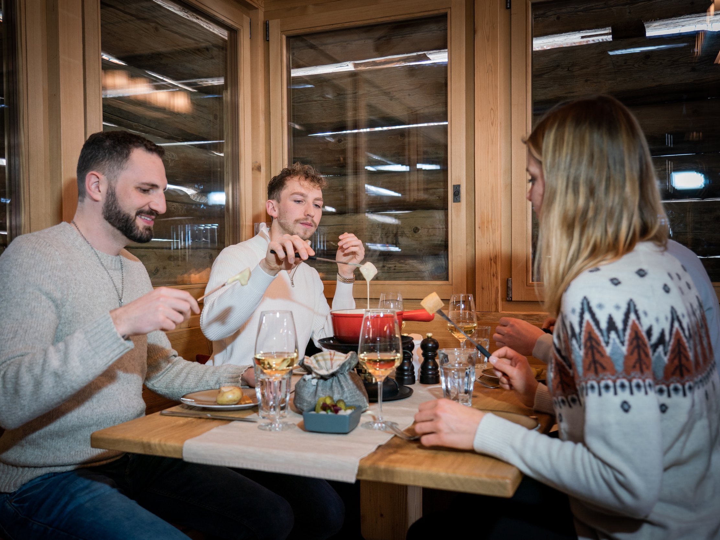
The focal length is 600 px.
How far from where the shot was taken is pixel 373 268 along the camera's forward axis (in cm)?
207

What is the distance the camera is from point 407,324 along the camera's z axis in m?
3.27

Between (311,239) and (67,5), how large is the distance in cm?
165

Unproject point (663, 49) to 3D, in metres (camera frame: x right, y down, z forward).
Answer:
(1.43, -1.04, 2.85)

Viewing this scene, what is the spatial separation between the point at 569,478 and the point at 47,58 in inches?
88.5

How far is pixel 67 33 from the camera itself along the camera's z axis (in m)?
2.25

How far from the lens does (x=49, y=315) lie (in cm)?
144

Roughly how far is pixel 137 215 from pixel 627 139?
4.34 feet

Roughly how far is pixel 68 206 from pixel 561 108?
1.79m

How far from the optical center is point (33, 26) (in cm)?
216

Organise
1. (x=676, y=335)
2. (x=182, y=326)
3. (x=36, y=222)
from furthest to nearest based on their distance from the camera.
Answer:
(x=182, y=326) > (x=36, y=222) > (x=676, y=335)

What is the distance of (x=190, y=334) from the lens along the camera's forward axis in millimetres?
2792

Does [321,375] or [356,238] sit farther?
[356,238]

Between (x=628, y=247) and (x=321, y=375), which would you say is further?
(x=321, y=375)

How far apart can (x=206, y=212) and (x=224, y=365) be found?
155cm

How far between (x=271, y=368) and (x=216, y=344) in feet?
3.80

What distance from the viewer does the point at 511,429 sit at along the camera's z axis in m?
1.10

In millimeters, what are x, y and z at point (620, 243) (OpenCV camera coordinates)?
(476, -49, 1102)

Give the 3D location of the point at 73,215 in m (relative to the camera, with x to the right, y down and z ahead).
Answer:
(-1.07, -0.20, 2.24)

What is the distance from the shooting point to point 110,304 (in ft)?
5.44

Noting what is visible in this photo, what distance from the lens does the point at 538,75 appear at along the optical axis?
3056mm

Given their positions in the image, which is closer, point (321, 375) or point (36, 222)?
point (321, 375)

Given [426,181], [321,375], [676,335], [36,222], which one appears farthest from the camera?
[426,181]
